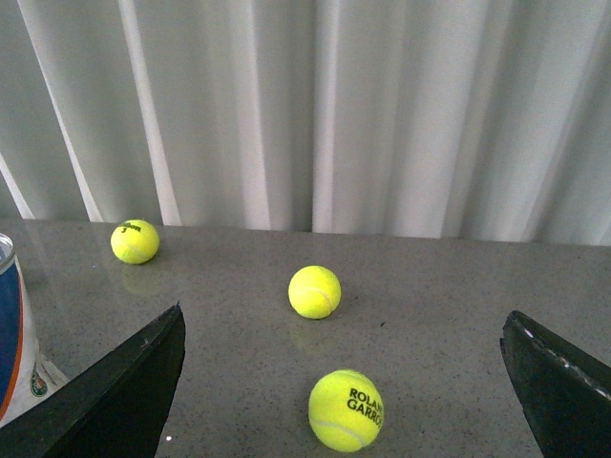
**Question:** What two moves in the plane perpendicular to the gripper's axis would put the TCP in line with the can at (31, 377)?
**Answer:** Left: 184mm; down: 130mm.

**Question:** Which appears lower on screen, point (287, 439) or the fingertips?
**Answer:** Point (287, 439).

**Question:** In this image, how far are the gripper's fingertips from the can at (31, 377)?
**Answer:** 241mm.

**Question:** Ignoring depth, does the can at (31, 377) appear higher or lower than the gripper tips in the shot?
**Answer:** Lower.

